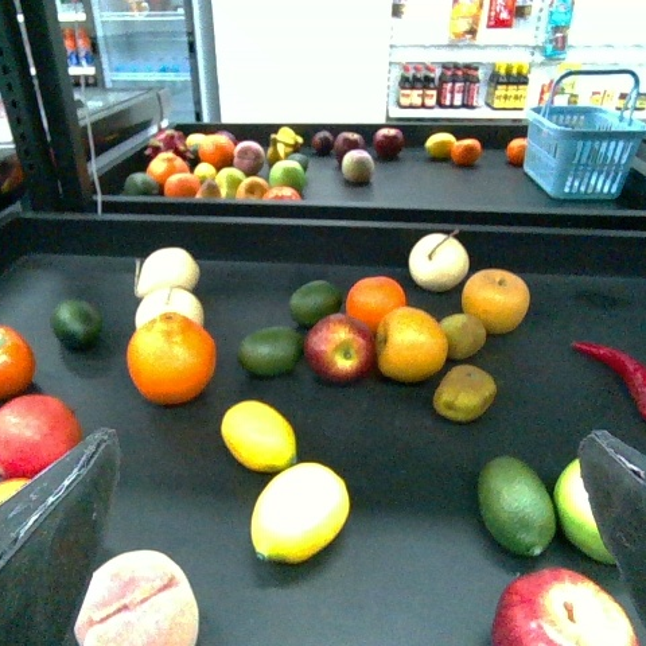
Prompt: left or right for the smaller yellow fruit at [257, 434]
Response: left

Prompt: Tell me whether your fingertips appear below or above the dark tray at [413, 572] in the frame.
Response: above

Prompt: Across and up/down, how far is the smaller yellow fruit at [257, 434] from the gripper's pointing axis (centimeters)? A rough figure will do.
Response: left by 5, then down by 28

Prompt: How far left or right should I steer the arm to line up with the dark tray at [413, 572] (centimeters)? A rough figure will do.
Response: right by 8

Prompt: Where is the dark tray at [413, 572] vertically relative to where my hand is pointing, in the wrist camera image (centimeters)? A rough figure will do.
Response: down by 32

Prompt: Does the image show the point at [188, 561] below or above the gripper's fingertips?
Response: below

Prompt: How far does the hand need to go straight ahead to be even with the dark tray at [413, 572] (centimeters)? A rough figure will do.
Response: 20

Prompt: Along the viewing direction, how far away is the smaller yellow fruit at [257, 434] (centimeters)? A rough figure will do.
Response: 52

